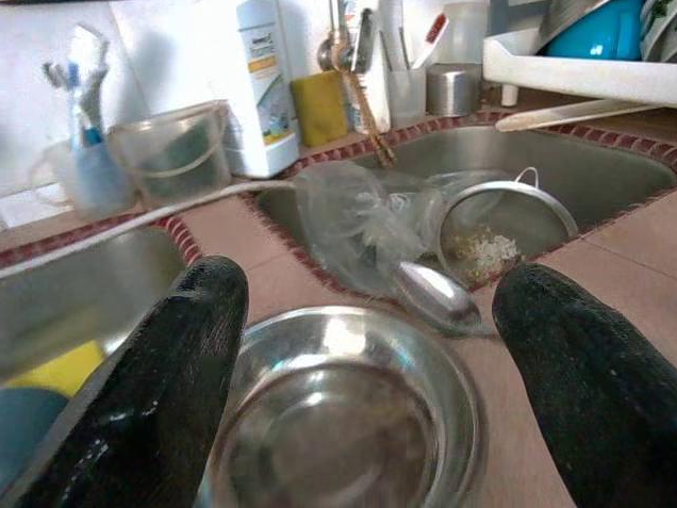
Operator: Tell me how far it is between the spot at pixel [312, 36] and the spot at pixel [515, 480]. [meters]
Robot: Approximately 0.565 m.
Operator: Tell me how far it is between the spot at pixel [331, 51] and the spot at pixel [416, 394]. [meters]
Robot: Approximately 0.499 m.
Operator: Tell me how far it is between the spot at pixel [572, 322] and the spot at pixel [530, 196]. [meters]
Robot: Approximately 0.526 m.
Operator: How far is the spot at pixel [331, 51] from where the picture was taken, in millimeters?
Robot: It's 574 mm away.
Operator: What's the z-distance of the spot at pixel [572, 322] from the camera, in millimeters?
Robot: About 74 mm from the camera.
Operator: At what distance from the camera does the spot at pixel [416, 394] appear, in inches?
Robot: It's 8.5 in away.
